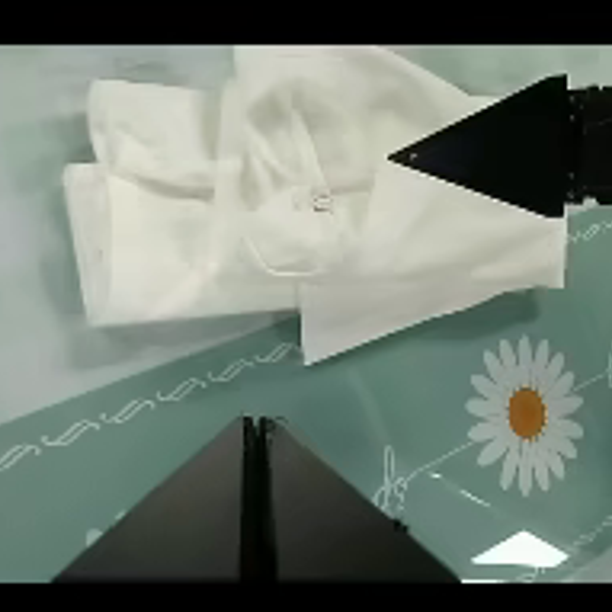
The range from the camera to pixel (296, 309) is 50.3 cm.
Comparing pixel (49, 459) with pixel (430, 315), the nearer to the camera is pixel (49, 459).
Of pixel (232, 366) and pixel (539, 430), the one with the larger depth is pixel (539, 430).
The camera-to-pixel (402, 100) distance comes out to 57.2 cm.
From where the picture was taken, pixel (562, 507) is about 59.5 cm away.
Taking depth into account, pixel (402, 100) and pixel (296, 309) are 18.4 cm apart.
